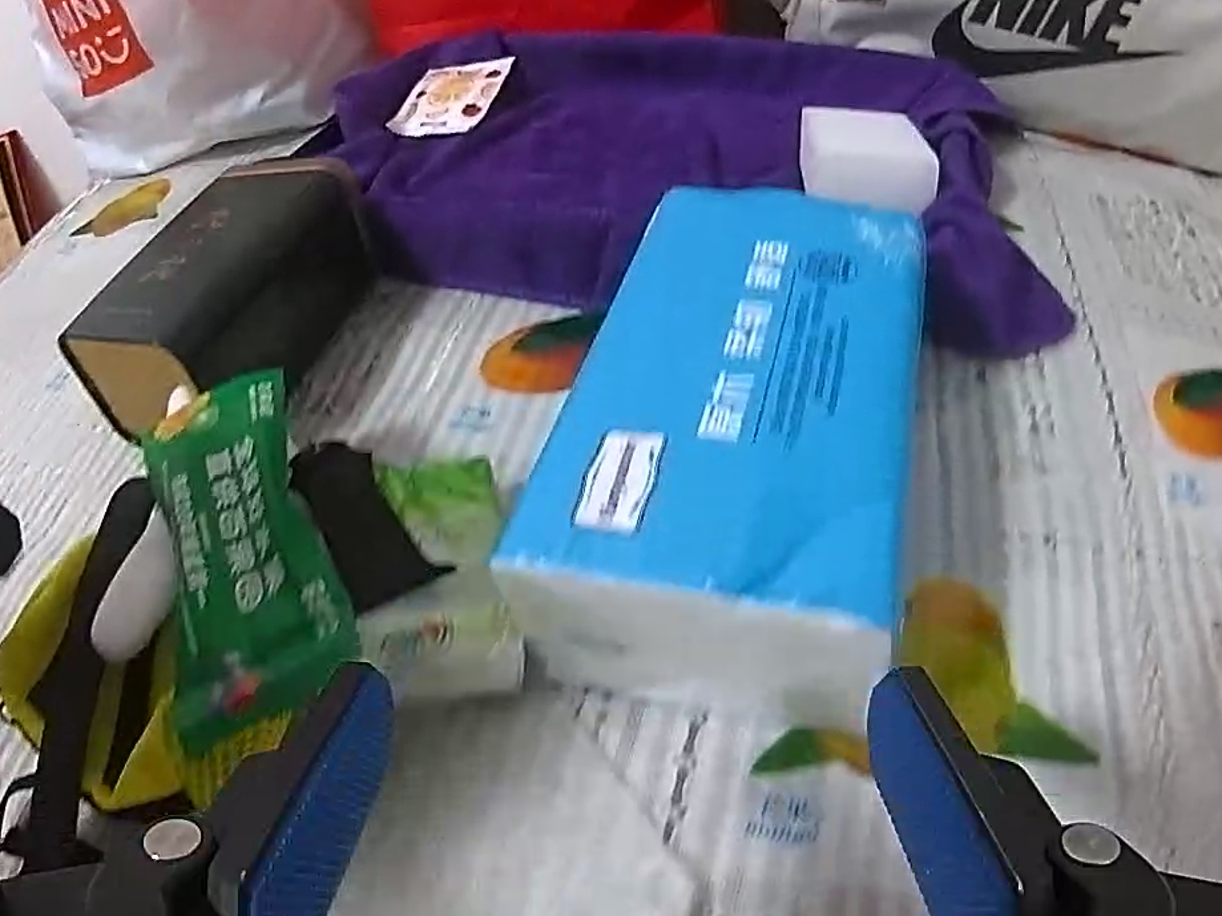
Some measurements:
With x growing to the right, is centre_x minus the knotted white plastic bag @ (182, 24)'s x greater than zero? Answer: Yes
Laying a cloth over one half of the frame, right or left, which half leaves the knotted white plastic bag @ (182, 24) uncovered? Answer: Right
